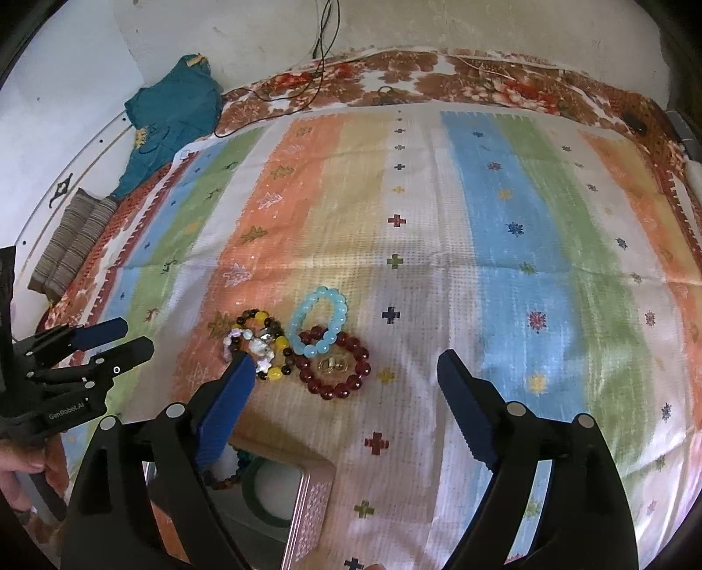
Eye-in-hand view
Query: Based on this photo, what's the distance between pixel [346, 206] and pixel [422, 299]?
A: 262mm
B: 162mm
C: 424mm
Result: B
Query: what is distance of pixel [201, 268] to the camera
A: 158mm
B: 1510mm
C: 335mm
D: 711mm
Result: C
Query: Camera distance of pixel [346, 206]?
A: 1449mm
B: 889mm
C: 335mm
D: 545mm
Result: C
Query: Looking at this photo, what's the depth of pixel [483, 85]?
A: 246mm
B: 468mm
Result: B
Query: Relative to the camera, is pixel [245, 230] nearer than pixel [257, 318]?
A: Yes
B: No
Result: B
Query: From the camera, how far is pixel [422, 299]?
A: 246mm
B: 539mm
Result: A
